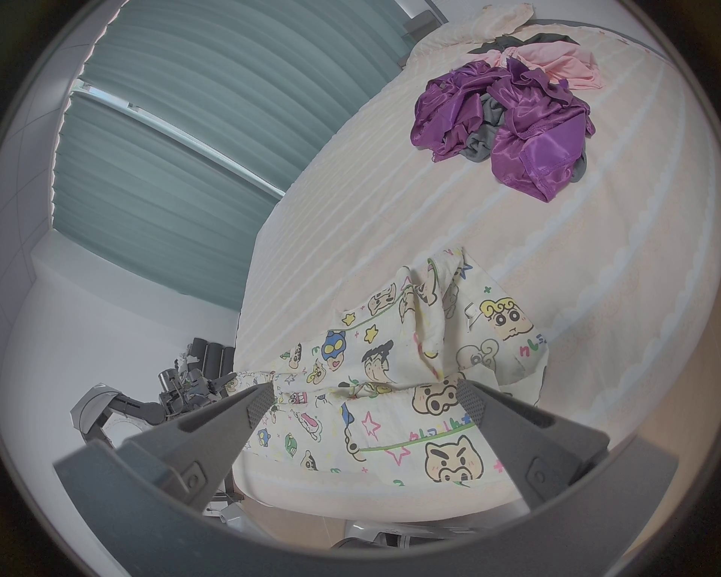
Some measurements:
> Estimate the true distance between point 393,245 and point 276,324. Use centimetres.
That's roughly 36.9 cm.
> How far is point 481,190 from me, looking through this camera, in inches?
Point 481,190 sits about 8.3 in away.
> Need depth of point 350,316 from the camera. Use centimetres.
About 27.9 cm.
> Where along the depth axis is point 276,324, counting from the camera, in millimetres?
About 482 mm.
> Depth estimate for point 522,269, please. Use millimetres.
153 mm or so.
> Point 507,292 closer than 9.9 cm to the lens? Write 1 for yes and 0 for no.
0
